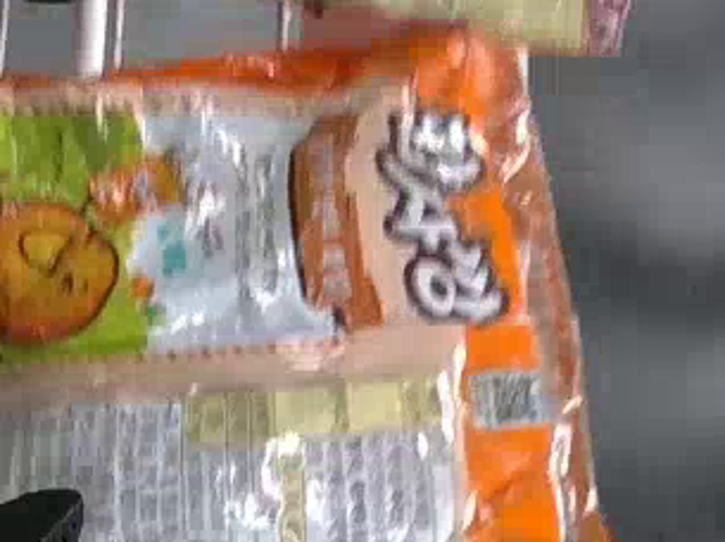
distance the orange bag at 165,215 to the point at 424,353 (cm) = 7
the orange bag at 165,215 depth estimate (cm) = 23
the point at 22,260 depth from viewpoint (cm) = 22
the point at 519,322 camera distance (cm) = 23
camera range to the point at 424,353 (cm) = 22
the point at 329,241 observed depth (cm) = 22
the point at 476,395 depth value (cm) = 22
